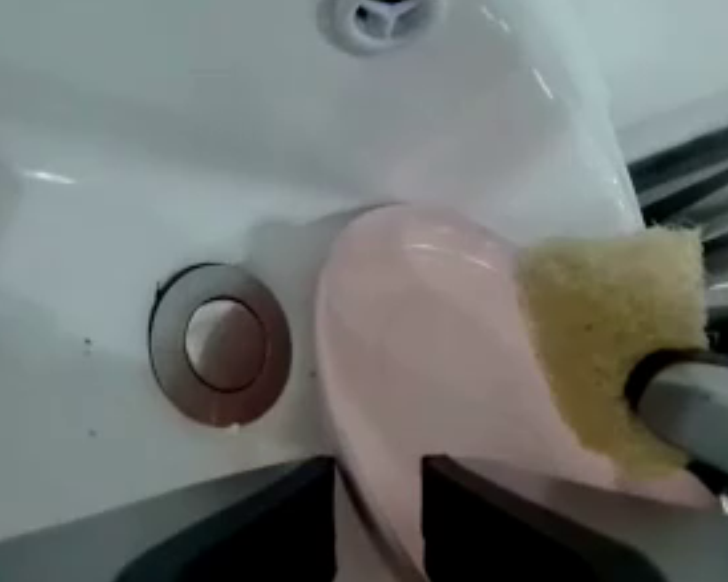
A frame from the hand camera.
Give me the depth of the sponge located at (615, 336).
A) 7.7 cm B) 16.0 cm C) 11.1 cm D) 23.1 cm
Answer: C) 11.1 cm
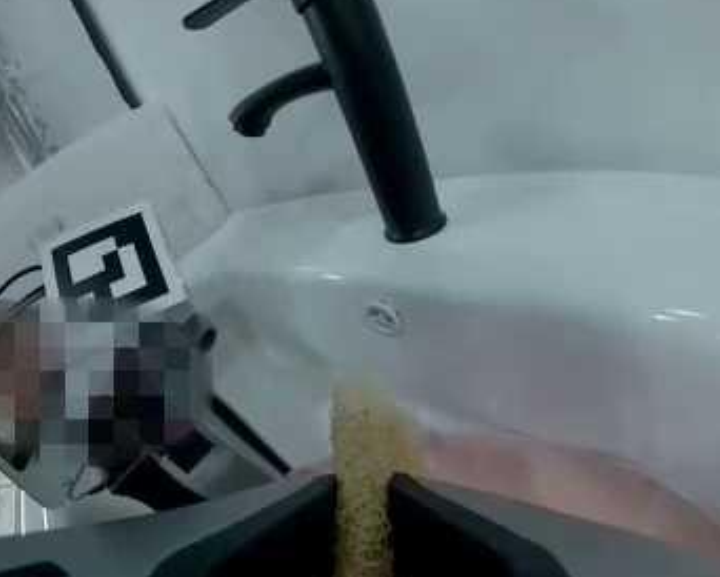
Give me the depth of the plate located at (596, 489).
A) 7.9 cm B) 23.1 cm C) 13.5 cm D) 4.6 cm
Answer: C) 13.5 cm
